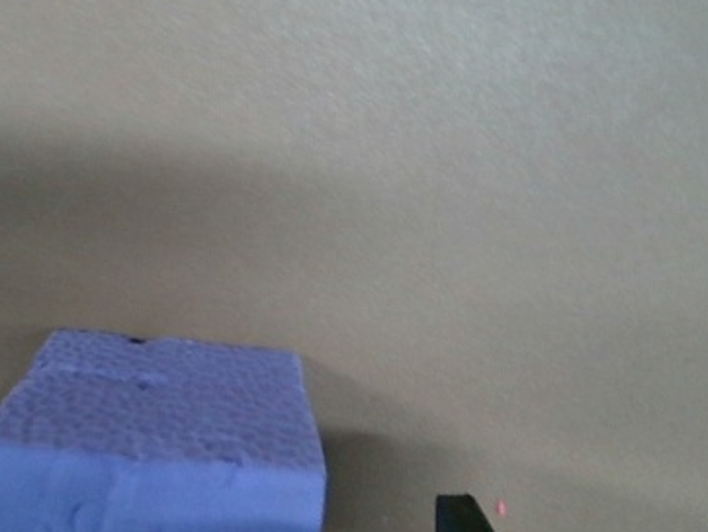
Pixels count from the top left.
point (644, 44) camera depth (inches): 6.9
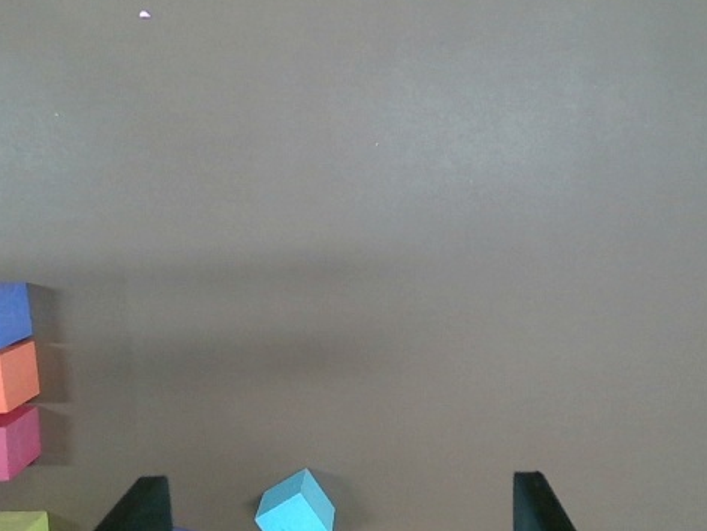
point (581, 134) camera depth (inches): 23.6
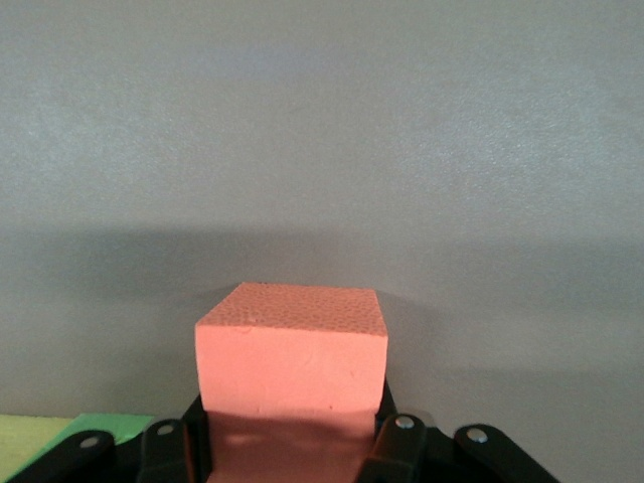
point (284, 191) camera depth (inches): 6.7
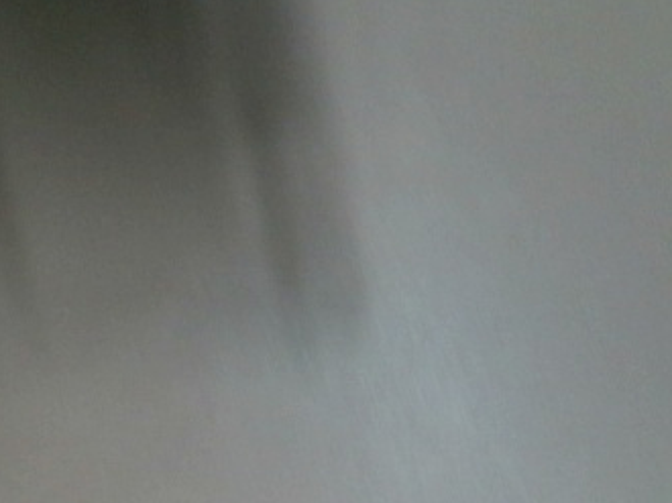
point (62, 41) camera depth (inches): 10.7
